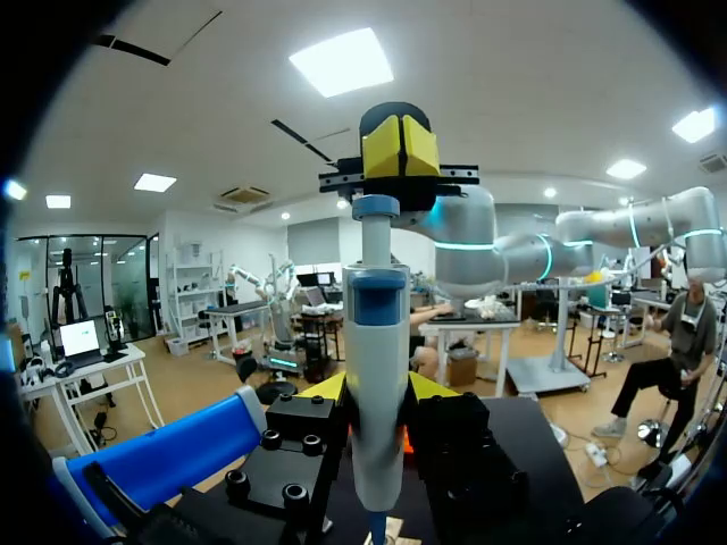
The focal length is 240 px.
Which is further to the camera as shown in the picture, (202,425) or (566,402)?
(566,402)

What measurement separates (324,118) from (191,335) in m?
4.02

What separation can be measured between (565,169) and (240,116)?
4.29 meters

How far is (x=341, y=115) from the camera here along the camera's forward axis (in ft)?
6.03

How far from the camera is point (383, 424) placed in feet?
0.32

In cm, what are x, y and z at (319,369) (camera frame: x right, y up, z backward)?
(-61.5, -94.9, -252.7)

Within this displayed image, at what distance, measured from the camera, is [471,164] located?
2.99 m

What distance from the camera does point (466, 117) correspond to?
6.068 feet

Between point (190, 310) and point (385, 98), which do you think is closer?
point (385, 98)

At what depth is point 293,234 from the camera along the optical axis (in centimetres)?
622.3

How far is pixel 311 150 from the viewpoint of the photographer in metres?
2.47

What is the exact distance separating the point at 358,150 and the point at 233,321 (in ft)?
8.76

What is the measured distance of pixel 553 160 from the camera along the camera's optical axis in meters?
2.37

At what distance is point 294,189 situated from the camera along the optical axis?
3714mm

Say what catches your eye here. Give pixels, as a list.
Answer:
- pipette [375, 342]

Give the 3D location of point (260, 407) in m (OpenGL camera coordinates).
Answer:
(-0.141, -0.151, -0.245)

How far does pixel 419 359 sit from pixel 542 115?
261.9 cm

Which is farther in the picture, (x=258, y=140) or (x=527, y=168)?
(x=527, y=168)
